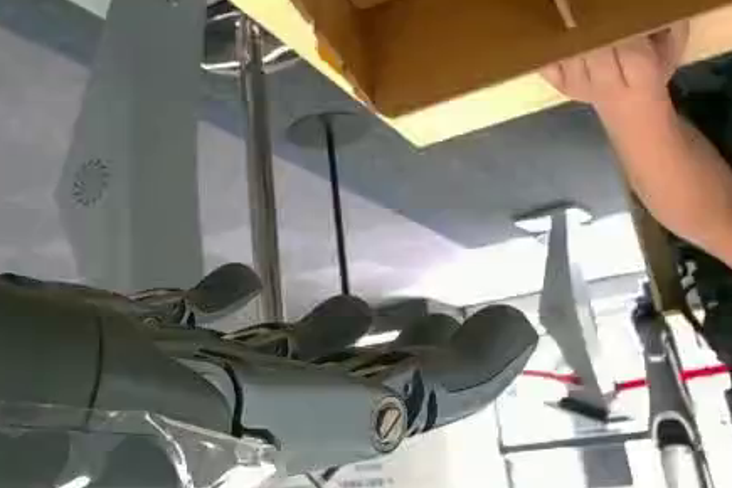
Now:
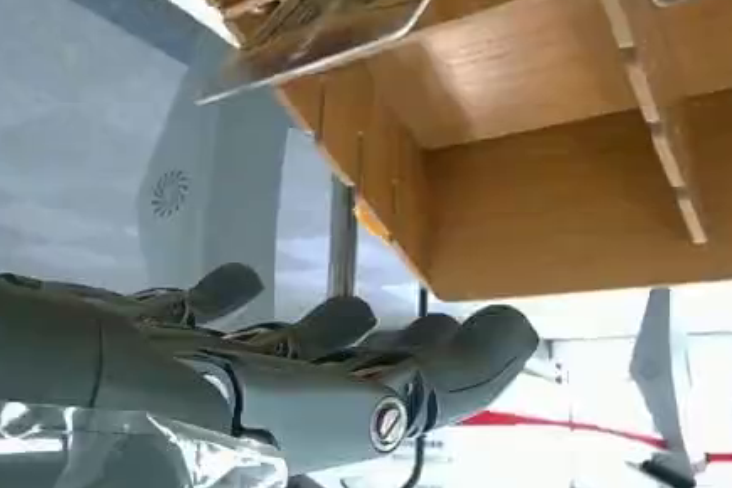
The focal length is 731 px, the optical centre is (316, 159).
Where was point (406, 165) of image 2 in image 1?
[348, 21]
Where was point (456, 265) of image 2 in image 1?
[396, 88]
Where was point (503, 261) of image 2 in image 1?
[430, 80]
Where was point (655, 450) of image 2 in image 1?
[570, 387]
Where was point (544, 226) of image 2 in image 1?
[458, 44]
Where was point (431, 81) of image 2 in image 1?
out of view
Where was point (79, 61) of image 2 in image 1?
out of view
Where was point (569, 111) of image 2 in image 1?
out of view
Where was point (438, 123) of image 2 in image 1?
out of view
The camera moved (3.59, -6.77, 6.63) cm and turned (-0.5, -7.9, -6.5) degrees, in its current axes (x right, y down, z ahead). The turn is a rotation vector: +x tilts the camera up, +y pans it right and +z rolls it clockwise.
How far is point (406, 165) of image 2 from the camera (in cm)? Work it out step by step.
In image 1: (348, 21)
Lens distortion: small
Corrected for the turn = (348, 21) rotated by (0.5, 7.9, 6.5) degrees = (466, 22)
Parallax in y = 22 − 165 = -143 px
Pixels from centre = 22 − 159 = -137 px
Depth = (focal length × move down − pixels from centre × move ahead) ÷ parallax = (731 × (-6.77) − (-137) × 6.63) ÷ (-143) = (-4948.87 − (-908.31)) ÷ (-143) = -4040.56 ÷ (-143) = 28.3 cm
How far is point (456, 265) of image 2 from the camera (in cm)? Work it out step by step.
In image 1: (396, 88)
Lens distortion: small
Corrected for the turn = (396, 88) rotated by (0.5, 7.9, 6.5) degrees = (508, 95)
Parallax in y = 95 − 265 = -170 px
Pixels from centre = 95 − 159 = -64 px
Depth = (focal length × move down − pixels from centre × move ahead) ÷ parallax = (731 × (-6.77) − (-64) × 6.63) ÷ (-170) = (-4948.87 − (-424.32)) ÷ (-170) = -4524.55 ÷ (-170) = 26.6 cm
